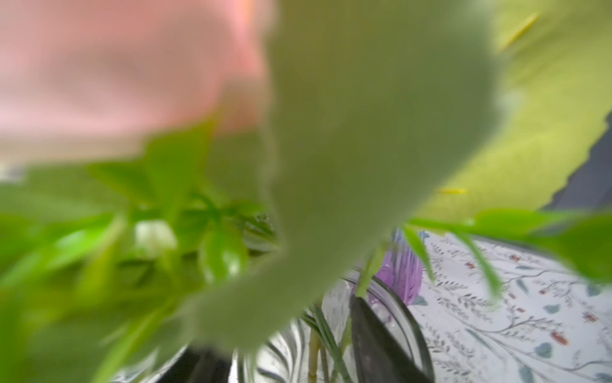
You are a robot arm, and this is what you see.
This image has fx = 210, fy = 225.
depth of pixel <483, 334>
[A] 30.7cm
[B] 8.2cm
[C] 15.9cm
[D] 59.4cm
A
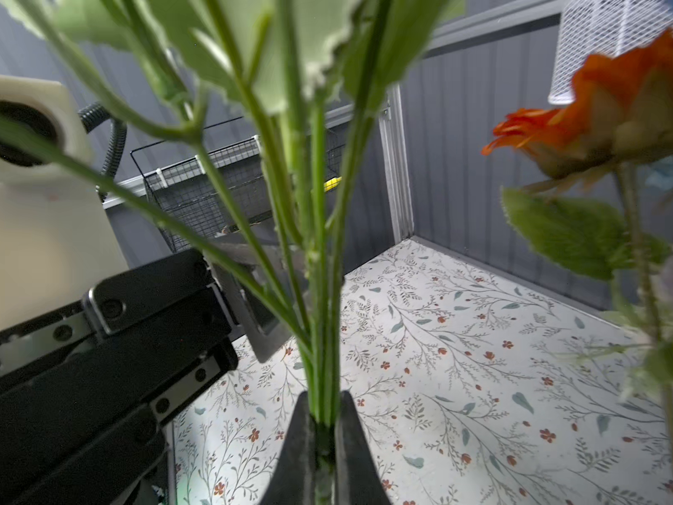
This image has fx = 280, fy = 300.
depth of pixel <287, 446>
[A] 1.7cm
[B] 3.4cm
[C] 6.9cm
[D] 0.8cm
C
